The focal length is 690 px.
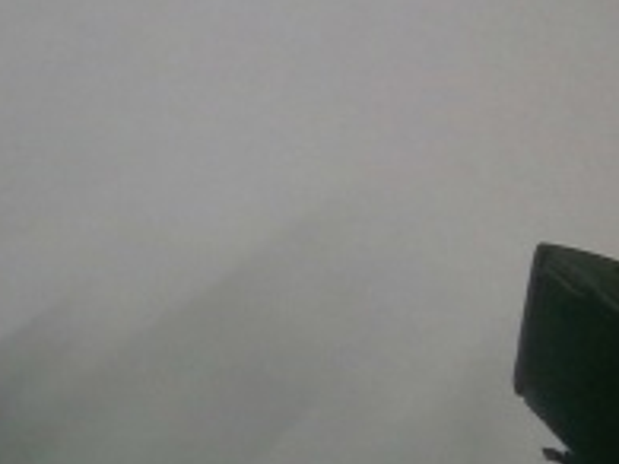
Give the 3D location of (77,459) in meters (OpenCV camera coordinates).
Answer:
(-0.039, 0.038, 0.110)

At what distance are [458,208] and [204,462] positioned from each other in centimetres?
8.3

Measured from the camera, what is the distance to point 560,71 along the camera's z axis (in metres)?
0.201

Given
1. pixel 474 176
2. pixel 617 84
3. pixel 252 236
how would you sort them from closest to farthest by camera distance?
1. pixel 252 236
2. pixel 474 176
3. pixel 617 84

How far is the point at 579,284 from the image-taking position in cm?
9.0

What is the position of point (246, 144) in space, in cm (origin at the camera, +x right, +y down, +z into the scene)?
(-1.4, -1.9, 15.1)

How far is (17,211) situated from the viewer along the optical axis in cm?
12.4

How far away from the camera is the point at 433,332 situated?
148mm

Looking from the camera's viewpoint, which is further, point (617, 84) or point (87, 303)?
point (617, 84)

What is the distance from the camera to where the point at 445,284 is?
0.155 meters

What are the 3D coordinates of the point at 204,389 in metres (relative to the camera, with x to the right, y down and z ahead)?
(-0.019, 0.029, 0.124)

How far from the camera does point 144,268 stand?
12.9 cm

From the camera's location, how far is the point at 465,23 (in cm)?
19.5

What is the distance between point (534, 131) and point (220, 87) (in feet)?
0.269

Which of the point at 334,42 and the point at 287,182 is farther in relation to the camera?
the point at 334,42

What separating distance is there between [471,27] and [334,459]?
0.406 ft

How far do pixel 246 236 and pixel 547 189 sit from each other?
3.14 inches

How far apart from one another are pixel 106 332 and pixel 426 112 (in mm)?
96

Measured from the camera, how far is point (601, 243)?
17.7 centimetres

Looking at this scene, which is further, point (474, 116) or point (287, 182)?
point (474, 116)

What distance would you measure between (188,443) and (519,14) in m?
0.152

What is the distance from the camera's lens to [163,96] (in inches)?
5.85

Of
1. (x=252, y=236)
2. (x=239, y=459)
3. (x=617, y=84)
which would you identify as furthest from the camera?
(x=617, y=84)
